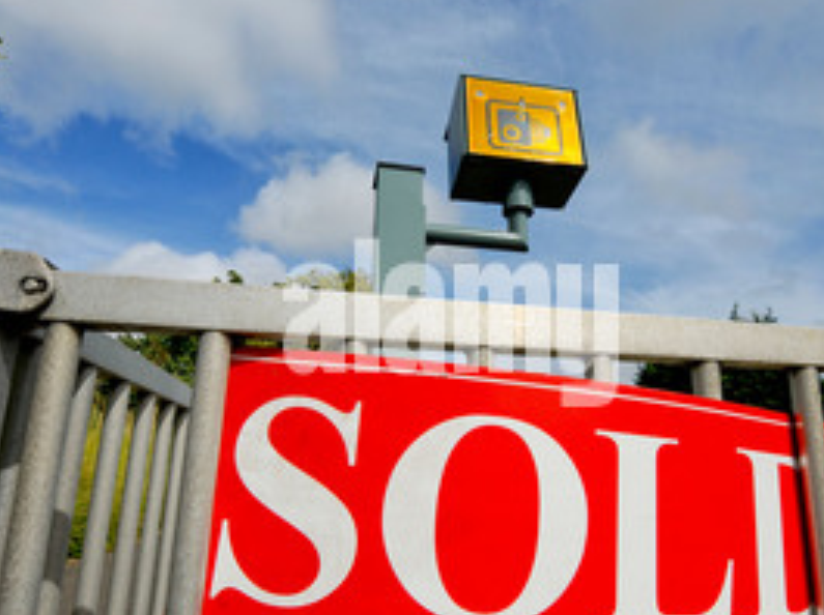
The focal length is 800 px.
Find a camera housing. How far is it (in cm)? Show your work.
Location: (514, 141)
Opposite edges: (449, 125), (586, 159)
Apparent size = sqrt((586 - 449)^2 + (159 - 125)^2) = 141 px
Actual size: about 48.7 cm
Distance from the camera = focal length * actual size / apparent size = 800 * 48.7 / 141 = 276.3 cm
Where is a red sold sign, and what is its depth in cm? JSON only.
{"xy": [511, 538], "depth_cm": 79.6}
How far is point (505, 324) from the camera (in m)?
0.826
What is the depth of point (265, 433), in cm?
80.1
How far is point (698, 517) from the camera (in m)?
0.860
